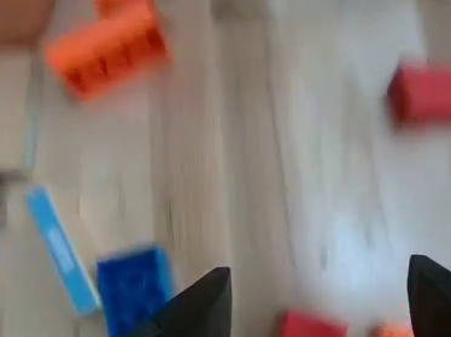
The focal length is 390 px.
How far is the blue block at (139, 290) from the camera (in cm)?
19.0
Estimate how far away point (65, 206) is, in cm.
21.9
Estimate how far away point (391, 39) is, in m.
0.243
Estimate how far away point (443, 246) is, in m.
0.215
